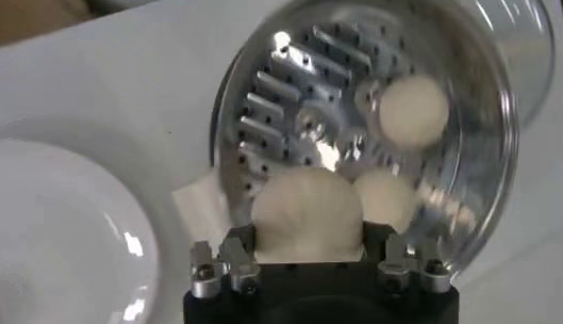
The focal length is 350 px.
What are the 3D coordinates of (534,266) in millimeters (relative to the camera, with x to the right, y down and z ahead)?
(455, 189, 603)

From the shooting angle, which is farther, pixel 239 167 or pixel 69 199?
pixel 69 199

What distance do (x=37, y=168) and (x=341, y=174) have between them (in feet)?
1.17

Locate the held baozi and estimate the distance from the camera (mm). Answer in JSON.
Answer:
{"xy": [307, 213], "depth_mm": 224}

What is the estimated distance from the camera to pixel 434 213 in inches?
15.65

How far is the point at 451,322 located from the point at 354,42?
299 millimetres

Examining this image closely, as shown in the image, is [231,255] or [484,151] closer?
[231,255]

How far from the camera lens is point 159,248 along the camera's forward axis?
18.44 inches

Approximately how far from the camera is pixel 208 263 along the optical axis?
15.7 centimetres

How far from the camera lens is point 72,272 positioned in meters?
0.46

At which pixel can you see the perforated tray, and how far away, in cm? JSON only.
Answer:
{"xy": [310, 62], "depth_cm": 35.5}

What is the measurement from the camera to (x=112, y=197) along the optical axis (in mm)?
445

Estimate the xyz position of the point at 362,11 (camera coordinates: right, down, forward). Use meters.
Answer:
(0.085, -0.158, 0.360)

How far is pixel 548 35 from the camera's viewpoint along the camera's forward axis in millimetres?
587

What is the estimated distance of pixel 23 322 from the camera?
44.9 centimetres

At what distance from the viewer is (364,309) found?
128 mm

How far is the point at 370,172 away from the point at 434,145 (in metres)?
0.10

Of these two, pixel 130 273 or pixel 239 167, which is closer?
pixel 239 167

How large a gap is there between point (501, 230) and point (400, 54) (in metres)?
0.42
